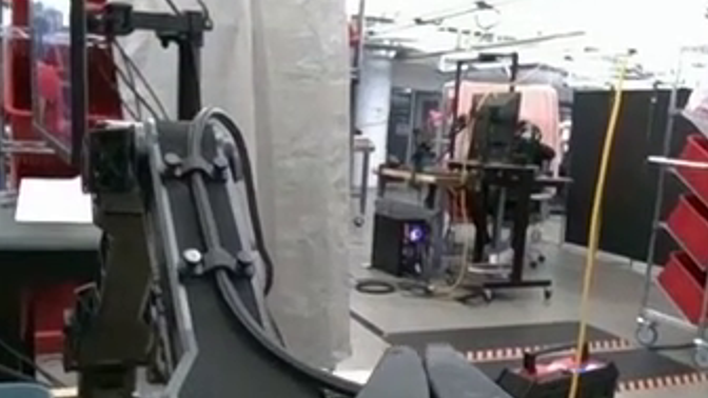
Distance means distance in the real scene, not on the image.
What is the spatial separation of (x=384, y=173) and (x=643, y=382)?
9.210 feet

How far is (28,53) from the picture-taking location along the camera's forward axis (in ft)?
7.041

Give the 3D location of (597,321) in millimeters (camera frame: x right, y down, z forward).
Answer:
(1644, 831, 4575)

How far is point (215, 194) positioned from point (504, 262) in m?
5.365

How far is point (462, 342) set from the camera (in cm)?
397.5

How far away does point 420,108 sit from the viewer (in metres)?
5.731

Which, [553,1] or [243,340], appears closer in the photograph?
[243,340]

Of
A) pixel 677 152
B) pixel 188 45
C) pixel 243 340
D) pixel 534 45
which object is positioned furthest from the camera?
pixel 534 45

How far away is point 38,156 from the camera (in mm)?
2121

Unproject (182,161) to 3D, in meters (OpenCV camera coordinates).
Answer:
(-0.092, -0.020, 0.365)

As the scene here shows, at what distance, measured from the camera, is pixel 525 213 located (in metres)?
5.275

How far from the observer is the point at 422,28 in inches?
221.98

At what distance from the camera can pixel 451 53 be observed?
5.693 metres

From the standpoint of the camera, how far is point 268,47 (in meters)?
2.402

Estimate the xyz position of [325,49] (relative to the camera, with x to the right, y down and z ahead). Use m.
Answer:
(-0.103, -0.529, 2.501)

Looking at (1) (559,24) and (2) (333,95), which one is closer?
(2) (333,95)

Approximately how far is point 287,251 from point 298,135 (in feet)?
1.407

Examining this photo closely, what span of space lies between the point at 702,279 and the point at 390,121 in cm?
274.0

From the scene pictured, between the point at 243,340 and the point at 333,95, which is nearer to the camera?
the point at 243,340

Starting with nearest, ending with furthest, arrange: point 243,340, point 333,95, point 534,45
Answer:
point 243,340 < point 333,95 < point 534,45

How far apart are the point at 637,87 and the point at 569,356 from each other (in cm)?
293.2

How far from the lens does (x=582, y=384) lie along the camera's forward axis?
7.528 ft

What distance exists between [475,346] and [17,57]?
279.4 cm
